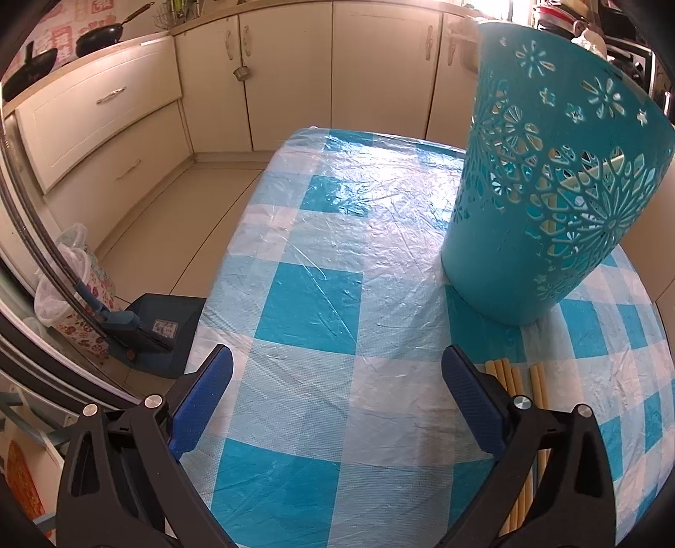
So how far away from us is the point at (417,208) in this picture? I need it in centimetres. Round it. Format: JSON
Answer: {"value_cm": 21}
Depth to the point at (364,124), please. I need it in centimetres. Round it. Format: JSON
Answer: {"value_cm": 87}
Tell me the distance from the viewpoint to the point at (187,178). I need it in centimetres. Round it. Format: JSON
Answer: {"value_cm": 106}
